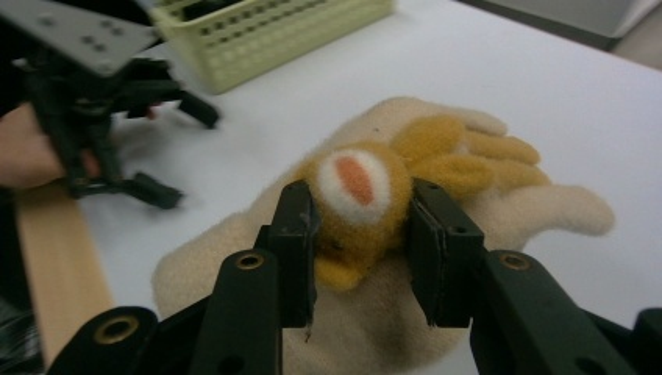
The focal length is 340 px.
point (347, 80) distance from lens = 36.5 cm
point (633, 224) ↔ the held glove at pixel (359, 194) distance = 25.3 cm
closer to camera (point (252, 72) vs the held glove at pixel (359, 194)) = The held glove at pixel (359, 194)
point (633, 224) depth estimate = 23.6 cm
camera-to-point (250, 338) distance = 5.0 cm
distance between point (347, 80) and point (250, 338) = 34.5 cm
